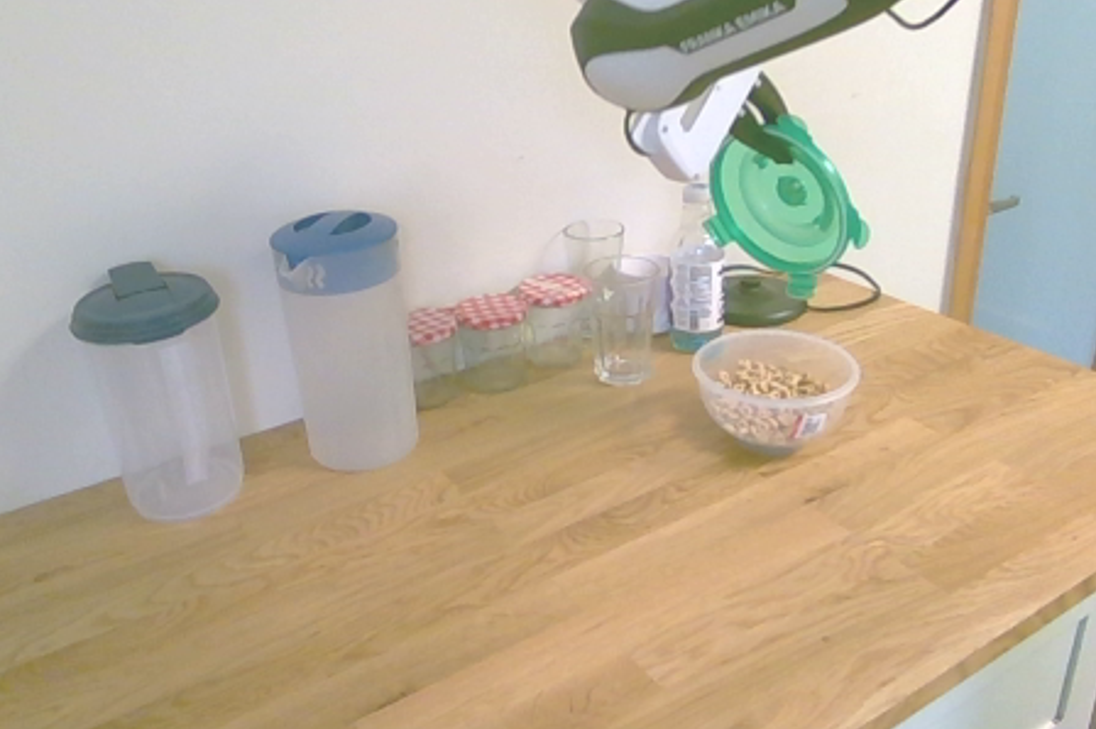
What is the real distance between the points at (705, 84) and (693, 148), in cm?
19.6
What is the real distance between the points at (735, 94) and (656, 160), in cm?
8.9
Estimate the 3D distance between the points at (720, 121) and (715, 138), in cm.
1.5
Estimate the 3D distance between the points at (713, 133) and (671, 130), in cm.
4.7
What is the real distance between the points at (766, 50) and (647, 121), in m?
0.230
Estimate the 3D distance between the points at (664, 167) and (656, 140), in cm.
3.7
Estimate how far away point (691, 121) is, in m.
0.812
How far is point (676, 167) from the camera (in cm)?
81.7
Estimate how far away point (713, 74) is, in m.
0.612
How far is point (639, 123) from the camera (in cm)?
80.1
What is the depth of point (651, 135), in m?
0.798
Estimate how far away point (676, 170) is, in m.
0.819
